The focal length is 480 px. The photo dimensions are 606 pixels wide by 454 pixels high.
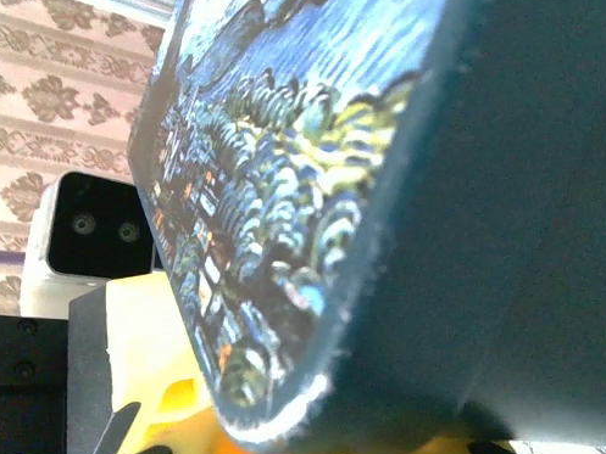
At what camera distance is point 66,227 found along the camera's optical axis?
7.17 inches

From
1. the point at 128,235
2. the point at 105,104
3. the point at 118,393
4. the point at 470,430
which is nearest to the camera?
the point at 470,430

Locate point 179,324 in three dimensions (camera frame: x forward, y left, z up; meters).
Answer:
(0.117, 0.030, -0.024)

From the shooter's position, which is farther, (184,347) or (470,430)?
(184,347)

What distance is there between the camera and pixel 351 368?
42 millimetres

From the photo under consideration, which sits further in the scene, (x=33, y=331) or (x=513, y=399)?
(x=33, y=331)

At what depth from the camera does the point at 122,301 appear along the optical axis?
12.2 centimetres

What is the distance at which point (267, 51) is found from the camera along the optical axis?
0.075 metres

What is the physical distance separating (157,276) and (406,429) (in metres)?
0.089

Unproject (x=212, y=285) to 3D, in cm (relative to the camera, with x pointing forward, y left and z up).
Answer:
(6.7, 1.2, -0.8)

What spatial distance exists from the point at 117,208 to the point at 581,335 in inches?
6.89

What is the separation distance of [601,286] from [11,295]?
71.5cm

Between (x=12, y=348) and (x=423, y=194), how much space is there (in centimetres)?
15.4

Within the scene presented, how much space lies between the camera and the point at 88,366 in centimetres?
12.8

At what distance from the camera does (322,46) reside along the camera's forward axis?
6.1 centimetres

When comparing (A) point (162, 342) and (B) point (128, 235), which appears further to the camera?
(B) point (128, 235)

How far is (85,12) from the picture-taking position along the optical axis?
691 mm

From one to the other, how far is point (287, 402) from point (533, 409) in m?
0.040

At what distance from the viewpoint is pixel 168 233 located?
91 mm

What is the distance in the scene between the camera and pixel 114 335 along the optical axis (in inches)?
4.68

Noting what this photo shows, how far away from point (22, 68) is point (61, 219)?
1.960 ft

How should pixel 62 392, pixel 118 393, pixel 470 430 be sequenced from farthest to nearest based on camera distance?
1. pixel 62 392
2. pixel 118 393
3. pixel 470 430

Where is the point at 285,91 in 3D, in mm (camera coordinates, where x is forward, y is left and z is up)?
(65, 2, 19)
